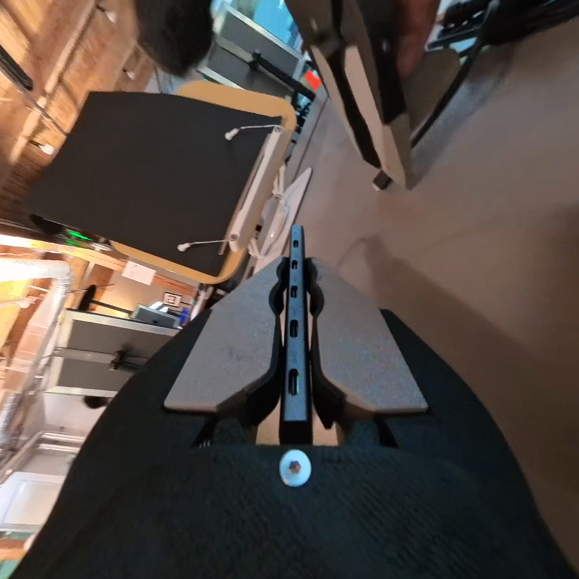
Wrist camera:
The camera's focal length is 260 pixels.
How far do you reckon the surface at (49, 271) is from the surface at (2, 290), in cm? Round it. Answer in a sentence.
Measured point to point, the surface at (49, 271) and the surface at (2, 290) are 99 cm apart.
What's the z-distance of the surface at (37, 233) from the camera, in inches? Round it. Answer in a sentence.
Along the camera's viewing axis, the surface at (37, 233) is 151 in out.
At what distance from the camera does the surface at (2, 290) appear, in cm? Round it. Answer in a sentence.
The surface at (2, 290) sits 419 cm from the camera.
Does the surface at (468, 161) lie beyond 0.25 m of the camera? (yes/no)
No
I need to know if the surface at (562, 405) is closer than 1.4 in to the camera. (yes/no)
No
